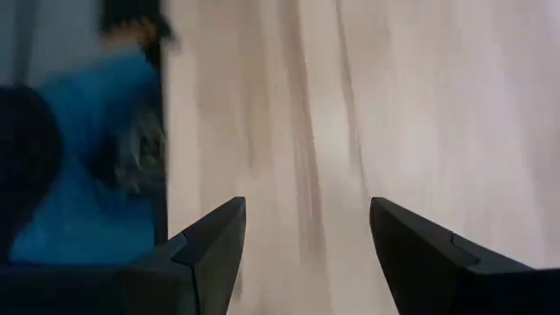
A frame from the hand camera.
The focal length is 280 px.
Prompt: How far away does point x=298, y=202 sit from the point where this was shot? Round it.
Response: It's about 0.30 m away.

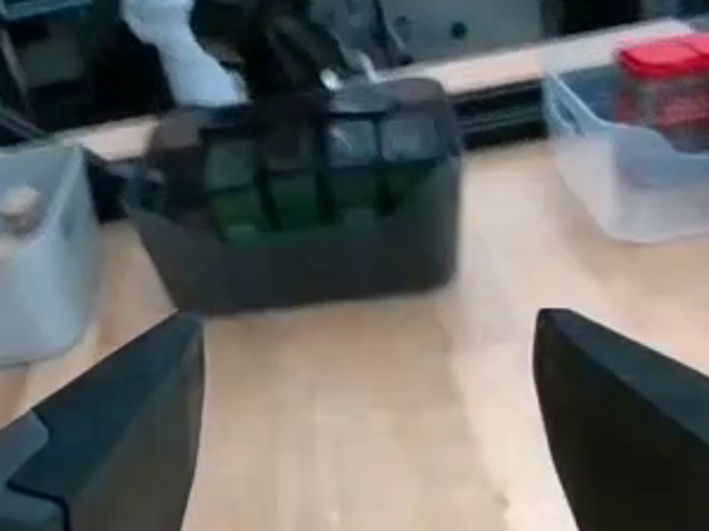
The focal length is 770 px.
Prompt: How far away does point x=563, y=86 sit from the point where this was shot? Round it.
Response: It's about 0.48 m away.

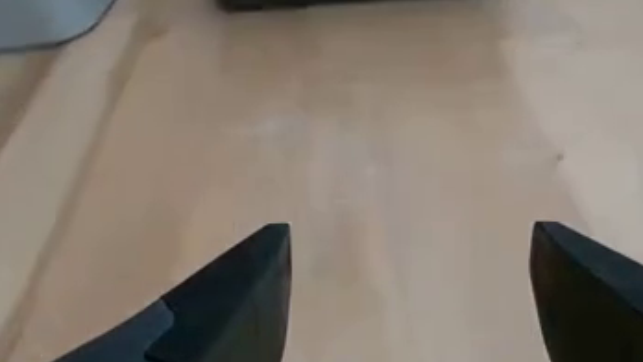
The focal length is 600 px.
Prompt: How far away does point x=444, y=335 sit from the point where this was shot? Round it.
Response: It's about 0.17 m away.

